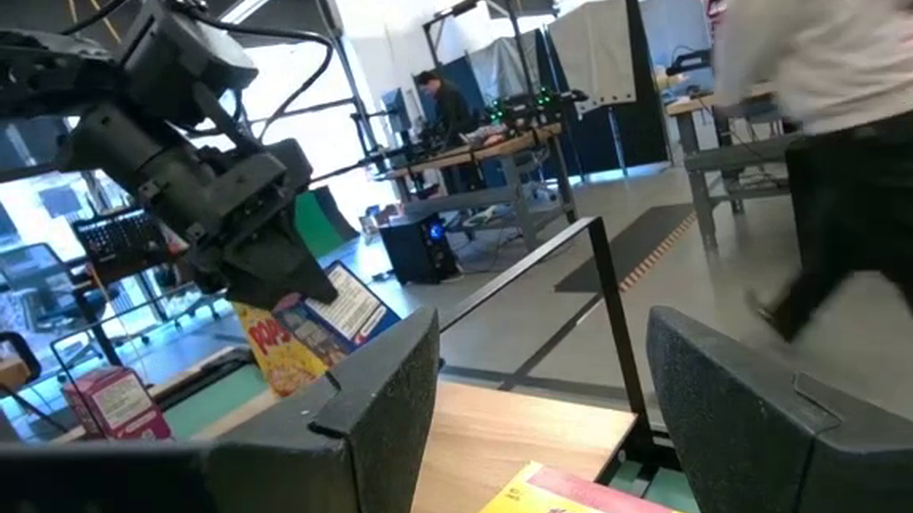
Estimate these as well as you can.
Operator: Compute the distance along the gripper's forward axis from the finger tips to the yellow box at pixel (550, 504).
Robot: Around 4.9 cm to go.
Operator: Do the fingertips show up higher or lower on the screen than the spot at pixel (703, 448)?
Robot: The fingertips are higher in the photo.
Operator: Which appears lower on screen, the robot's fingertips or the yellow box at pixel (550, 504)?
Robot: The yellow box at pixel (550, 504) is lower in the picture.
